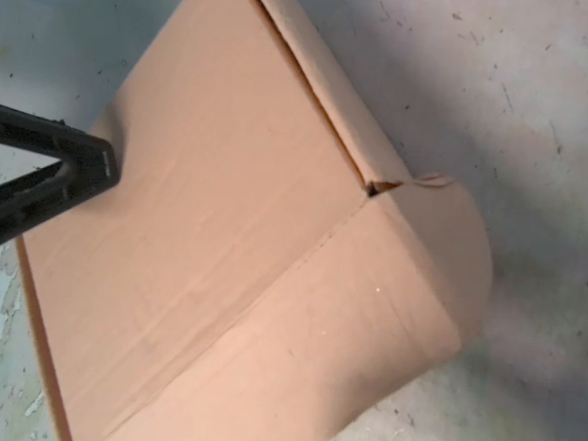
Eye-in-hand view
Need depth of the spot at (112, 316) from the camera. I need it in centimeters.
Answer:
16.0 cm
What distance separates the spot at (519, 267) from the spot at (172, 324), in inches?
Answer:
4.3 in
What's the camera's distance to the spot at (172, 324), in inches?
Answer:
5.6 in
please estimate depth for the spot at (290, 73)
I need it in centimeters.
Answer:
12.5 cm
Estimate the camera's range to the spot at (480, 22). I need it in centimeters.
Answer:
13.7 cm
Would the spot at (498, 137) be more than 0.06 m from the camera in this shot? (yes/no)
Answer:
Yes
